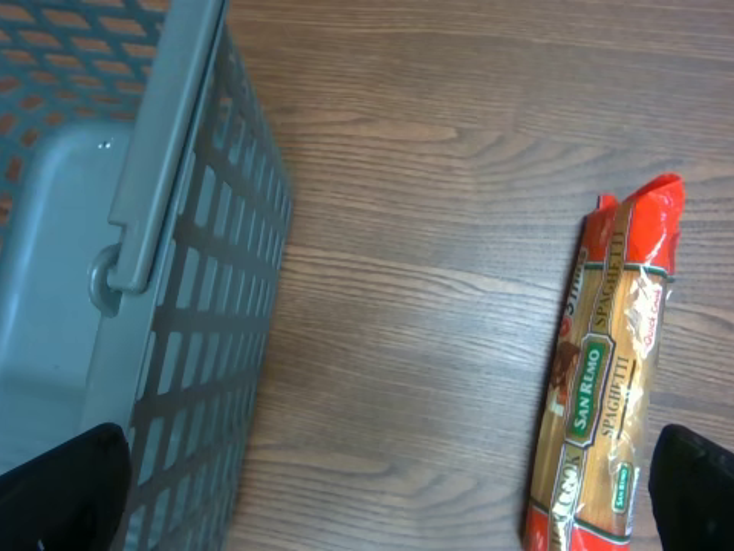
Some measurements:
1. Depth-wise, point (40, 499) or point (329, 141): which comes first?
1. point (40, 499) 2. point (329, 141)
1
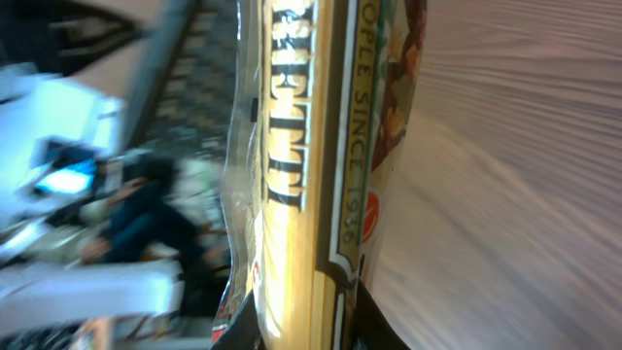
2. Depth-wise, point (199, 19) or point (46, 304): which comes first?
1. point (199, 19) 2. point (46, 304)
2
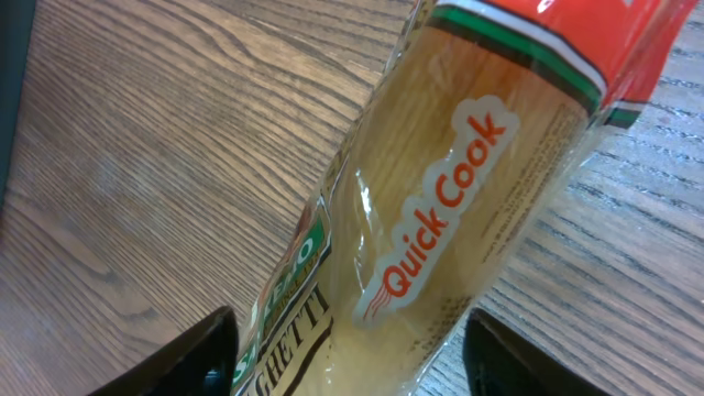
3. Depth-wise, point (532, 270) or point (180, 345): which comes first?
1. point (180, 345) 2. point (532, 270)
1
